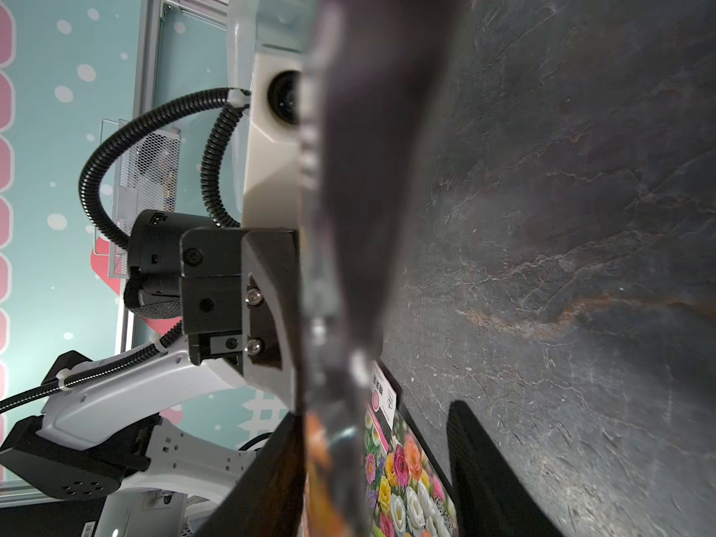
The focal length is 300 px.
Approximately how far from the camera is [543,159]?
18.8cm

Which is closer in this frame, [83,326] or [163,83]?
[163,83]

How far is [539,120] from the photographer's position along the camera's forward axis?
194 millimetres

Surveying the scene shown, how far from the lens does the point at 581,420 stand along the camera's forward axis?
0.151 metres

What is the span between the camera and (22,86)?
22.50 inches

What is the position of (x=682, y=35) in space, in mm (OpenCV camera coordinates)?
(147, -98, 124)

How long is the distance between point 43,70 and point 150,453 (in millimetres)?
667

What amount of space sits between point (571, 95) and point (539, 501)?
0.224 m

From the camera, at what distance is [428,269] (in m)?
0.306

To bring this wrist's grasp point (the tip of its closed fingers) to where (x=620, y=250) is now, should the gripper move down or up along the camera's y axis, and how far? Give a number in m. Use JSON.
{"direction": "up", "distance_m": 0.057}

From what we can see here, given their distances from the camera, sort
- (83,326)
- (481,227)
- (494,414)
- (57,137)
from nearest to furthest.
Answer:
1. (494,414)
2. (481,227)
3. (57,137)
4. (83,326)

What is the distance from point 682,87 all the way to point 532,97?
9.0 centimetres

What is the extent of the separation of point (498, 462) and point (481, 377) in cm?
16.3

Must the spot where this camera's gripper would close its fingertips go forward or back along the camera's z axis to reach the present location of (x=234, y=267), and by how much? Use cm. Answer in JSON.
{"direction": "forward", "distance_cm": 5.1}

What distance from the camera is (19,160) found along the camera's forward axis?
0.594 metres

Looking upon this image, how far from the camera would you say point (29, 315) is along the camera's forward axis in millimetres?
655

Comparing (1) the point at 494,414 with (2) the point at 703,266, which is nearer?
(2) the point at 703,266

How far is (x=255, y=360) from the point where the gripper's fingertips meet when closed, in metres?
0.063

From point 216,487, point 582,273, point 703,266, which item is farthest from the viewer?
point 216,487

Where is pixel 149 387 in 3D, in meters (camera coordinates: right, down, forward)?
(-0.184, 0.098, 0.280)

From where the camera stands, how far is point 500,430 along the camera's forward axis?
0.652 feet

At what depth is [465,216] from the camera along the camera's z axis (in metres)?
0.257

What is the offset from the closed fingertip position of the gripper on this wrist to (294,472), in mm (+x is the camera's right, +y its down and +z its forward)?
(-24, 5, -9)

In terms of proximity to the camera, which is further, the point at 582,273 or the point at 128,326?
the point at 128,326

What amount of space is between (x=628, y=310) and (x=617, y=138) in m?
0.082

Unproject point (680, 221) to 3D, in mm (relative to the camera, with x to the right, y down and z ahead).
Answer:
(137, -19, 119)

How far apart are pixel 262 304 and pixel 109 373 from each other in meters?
0.253
